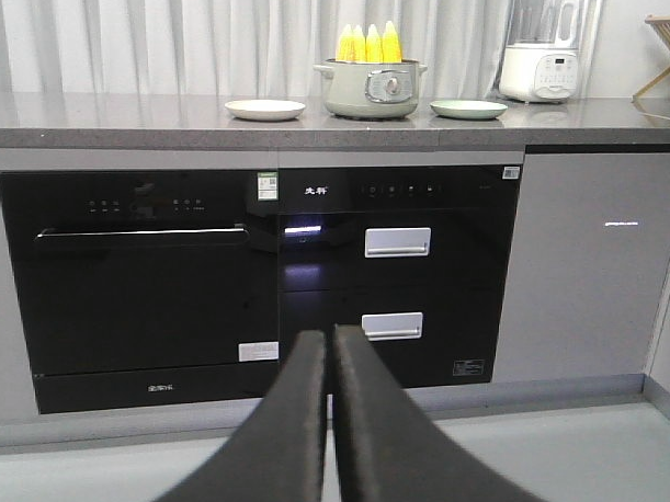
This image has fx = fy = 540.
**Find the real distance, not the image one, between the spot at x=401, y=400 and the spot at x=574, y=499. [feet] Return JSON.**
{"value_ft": 4.8}

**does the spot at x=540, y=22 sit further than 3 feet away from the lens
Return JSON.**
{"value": true}

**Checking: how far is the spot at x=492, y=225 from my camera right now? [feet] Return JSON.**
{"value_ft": 4.5}

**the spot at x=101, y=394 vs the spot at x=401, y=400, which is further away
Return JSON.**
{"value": "spot at x=101, y=394"}

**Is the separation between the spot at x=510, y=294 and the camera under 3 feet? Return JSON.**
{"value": false}

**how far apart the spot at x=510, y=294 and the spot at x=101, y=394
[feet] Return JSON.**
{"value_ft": 3.5}

